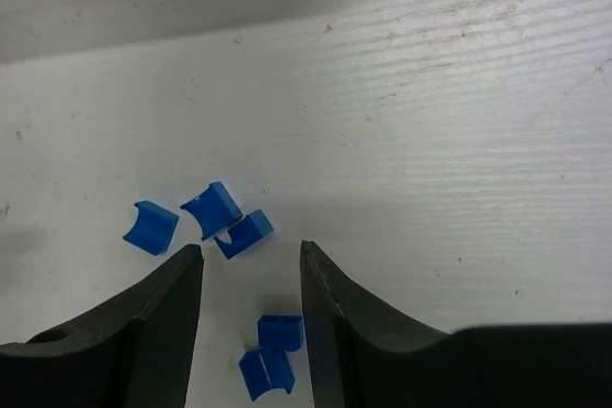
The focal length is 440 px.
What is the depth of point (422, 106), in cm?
14.6
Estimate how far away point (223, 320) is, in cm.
17.1
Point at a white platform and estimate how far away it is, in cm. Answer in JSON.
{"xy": [399, 90], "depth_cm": 14.7}
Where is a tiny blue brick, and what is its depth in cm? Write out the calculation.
Location: (279, 331)
Edge pixels: (280, 315), (280, 349)
Span in the image = 349 - 315 = 34 px
True span: about 1.2 cm
Depth = focal length * true span / span in the image = 440 * 1.2 / 34 = 15.5 cm
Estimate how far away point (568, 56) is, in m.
0.134
